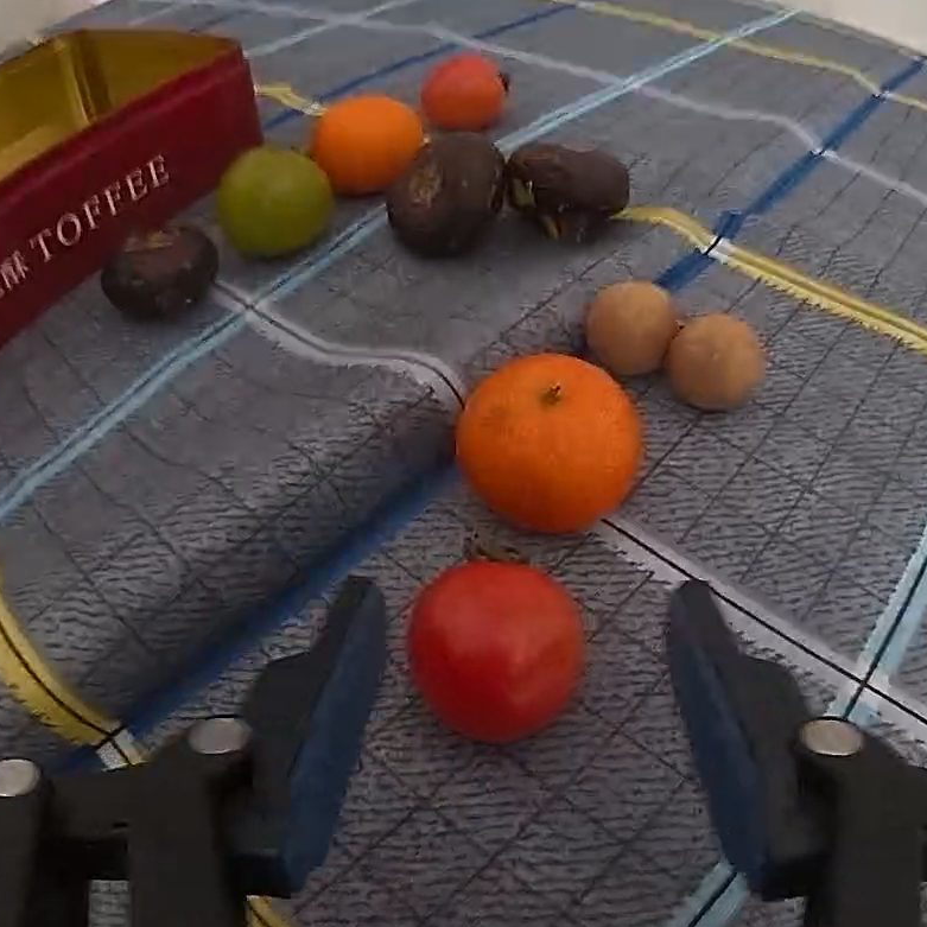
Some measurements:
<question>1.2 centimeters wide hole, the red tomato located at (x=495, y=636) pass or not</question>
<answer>nope</answer>
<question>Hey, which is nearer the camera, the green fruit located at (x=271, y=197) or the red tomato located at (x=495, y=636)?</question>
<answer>The red tomato is the nearer one.</answer>
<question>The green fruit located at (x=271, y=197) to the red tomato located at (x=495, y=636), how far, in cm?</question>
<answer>It's about 15.6 centimeters.</answer>
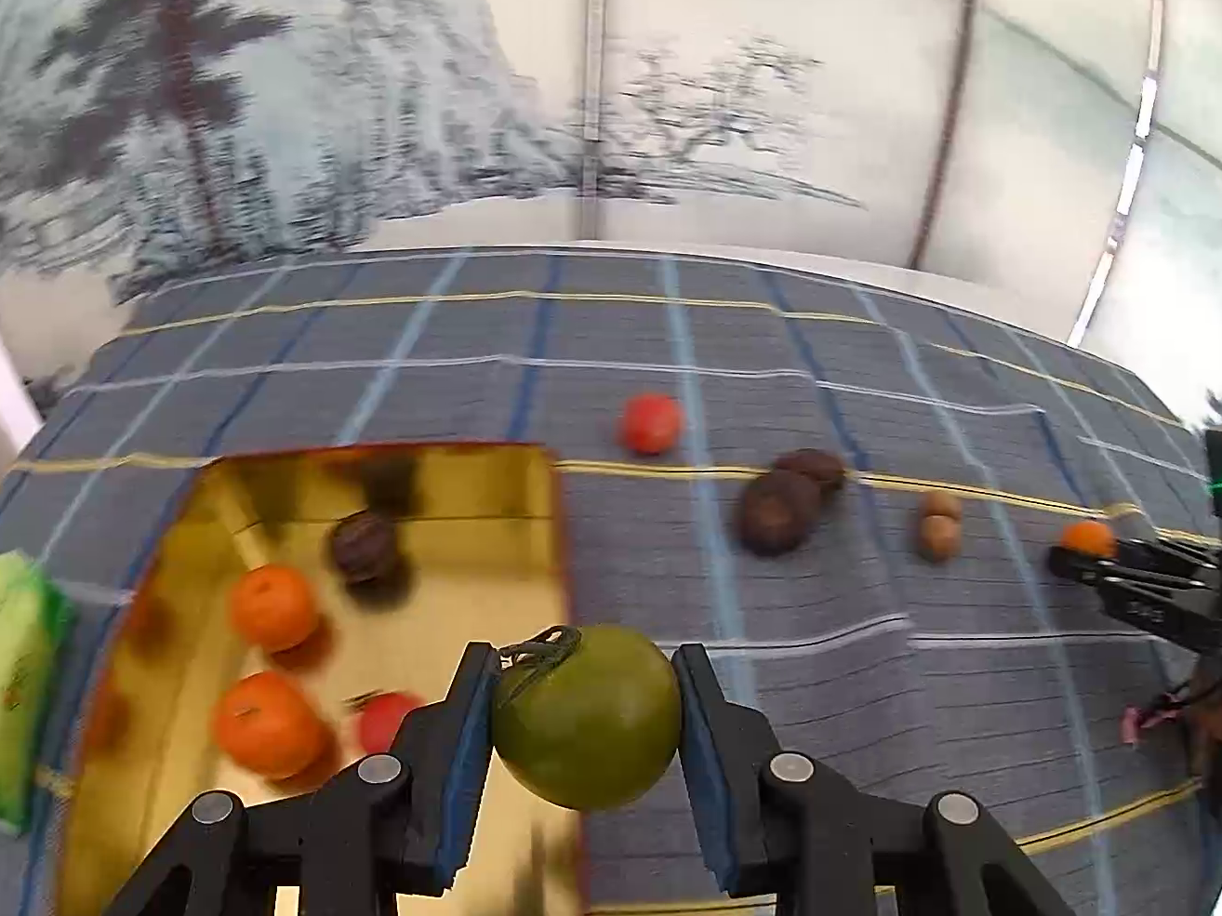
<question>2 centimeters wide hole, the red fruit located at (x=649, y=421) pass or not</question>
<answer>nope</answer>
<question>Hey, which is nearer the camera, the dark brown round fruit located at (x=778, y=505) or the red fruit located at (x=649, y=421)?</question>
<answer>The dark brown round fruit is the nearer one.</answer>
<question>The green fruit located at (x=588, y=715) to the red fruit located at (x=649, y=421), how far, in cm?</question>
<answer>It's about 23.1 centimeters.</answer>
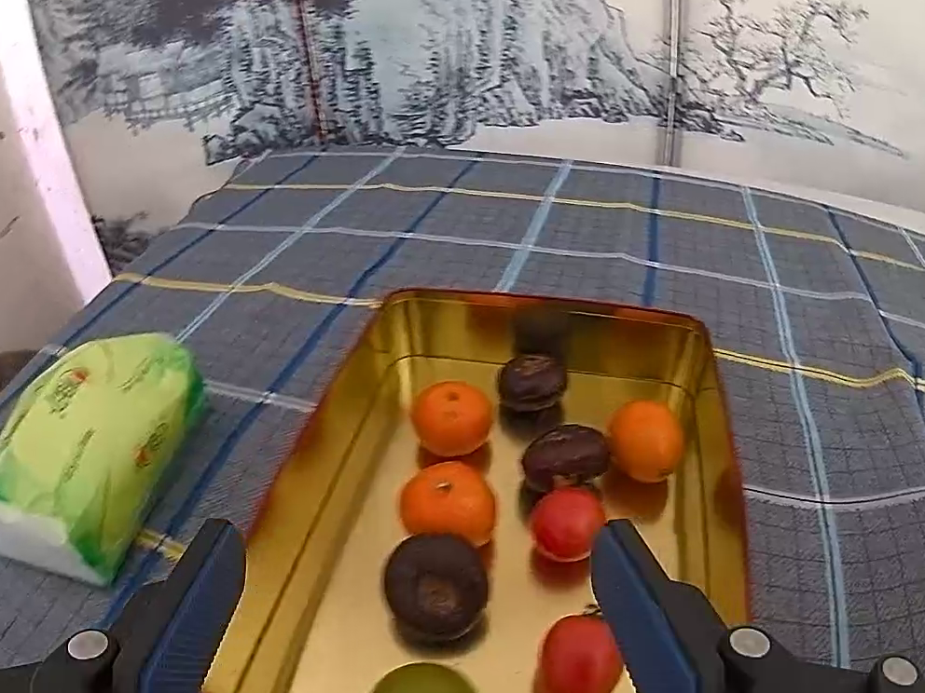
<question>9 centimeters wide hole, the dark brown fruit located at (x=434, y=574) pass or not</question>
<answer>yep</answer>
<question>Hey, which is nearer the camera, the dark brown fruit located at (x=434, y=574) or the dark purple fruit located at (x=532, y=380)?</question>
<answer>The dark brown fruit is the nearer one.</answer>
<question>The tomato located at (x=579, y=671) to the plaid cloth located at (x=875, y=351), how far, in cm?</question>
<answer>It's about 32.8 centimeters.</answer>
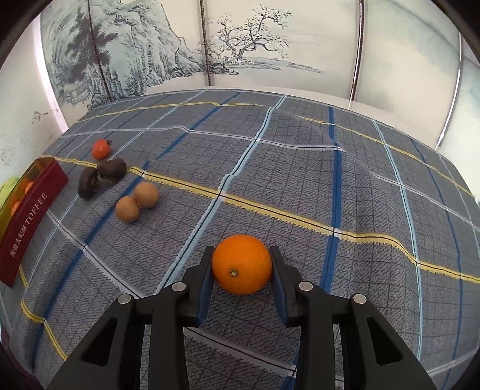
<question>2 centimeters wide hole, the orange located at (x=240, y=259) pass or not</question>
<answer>nope</answer>
